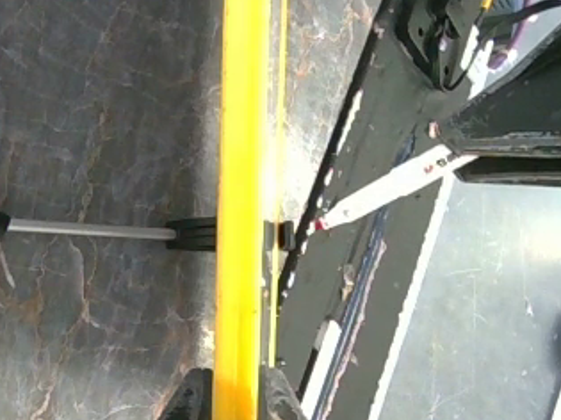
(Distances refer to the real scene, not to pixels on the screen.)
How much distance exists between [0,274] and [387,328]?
282 millimetres

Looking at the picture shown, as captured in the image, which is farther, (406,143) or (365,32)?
(406,143)

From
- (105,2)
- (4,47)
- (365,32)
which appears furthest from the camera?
(365,32)

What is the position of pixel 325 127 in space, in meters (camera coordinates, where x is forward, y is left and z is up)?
(0.455, -0.025, 0.047)

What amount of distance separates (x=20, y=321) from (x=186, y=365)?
0.318 ft

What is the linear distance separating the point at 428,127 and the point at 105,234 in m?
0.279

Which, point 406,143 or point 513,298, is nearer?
point 406,143

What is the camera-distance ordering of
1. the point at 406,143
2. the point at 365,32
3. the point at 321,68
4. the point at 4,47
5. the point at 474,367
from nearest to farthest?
the point at 4,47 → the point at 321,68 → the point at 365,32 → the point at 406,143 → the point at 474,367

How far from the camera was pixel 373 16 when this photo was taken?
488 millimetres

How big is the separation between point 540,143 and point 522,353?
478 millimetres

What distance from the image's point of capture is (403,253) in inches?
20.44

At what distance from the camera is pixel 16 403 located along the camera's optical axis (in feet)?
0.986

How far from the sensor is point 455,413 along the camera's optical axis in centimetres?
58.4

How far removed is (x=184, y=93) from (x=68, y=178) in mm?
78

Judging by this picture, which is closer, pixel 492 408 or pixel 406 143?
pixel 406 143

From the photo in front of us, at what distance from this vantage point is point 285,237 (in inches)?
16.68

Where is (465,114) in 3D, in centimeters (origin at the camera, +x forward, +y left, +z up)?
(25.8, -6.0, 3.0)

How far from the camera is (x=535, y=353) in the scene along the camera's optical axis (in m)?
0.695

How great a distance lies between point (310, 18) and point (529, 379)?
1.352 feet

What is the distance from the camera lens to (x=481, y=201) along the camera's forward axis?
0.605 meters

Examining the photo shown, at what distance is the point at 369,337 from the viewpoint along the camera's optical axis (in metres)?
0.491

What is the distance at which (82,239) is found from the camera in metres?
0.325

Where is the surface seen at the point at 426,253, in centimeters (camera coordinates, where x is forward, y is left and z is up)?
(54.4, -10.1, -3.2)
